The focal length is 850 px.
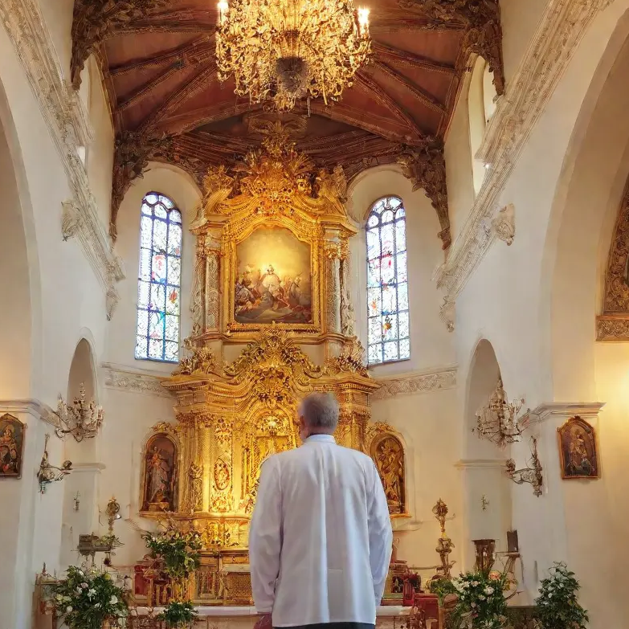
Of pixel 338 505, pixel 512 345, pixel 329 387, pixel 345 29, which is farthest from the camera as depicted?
pixel 329 387

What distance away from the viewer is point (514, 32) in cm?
1252

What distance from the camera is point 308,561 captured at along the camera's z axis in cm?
362

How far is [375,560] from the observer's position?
12.7 feet

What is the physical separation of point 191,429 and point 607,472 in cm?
937

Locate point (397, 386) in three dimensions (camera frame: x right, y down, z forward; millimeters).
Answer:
(1769, 1549, 18280)

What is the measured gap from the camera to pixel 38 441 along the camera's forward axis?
10873mm

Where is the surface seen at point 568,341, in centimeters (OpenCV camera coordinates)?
(317, 33, 1073)

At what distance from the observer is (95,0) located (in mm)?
13141

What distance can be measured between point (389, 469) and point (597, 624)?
8.05m

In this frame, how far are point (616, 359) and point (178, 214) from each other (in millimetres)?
11940

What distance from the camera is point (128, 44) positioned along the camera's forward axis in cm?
1563

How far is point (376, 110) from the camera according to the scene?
1851cm

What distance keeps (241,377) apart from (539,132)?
28.8 feet

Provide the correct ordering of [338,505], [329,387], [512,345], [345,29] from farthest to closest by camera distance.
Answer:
[329,387] > [512,345] > [345,29] > [338,505]

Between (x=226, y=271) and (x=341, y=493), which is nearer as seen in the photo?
(x=341, y=493)

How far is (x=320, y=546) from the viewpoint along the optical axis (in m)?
3.65

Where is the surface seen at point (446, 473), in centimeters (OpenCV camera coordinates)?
(263, 318, 1709)

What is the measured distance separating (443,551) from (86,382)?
23.4ft

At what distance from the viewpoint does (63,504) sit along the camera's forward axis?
1395cm

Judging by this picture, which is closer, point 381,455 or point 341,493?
point 341,493

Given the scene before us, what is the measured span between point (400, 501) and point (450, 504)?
108 cm

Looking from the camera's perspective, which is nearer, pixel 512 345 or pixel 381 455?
pixel 512 345
